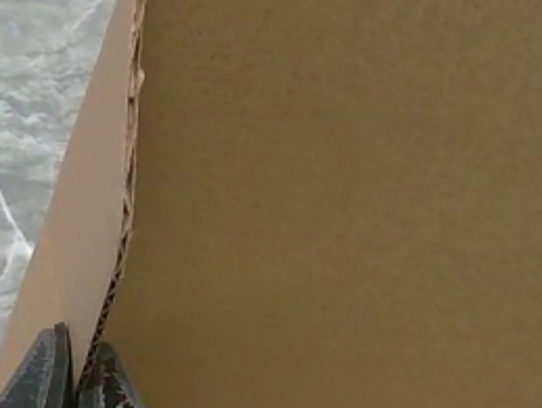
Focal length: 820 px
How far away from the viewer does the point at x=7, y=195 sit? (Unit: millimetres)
374 millimetres
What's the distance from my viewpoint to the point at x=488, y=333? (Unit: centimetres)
25.0 centimetres
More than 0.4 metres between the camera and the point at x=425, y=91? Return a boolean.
false
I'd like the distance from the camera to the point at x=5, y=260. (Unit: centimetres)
35.2 centimetres
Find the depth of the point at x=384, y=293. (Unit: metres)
0.230 metres
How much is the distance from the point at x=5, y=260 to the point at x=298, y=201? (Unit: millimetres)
200 millimetres
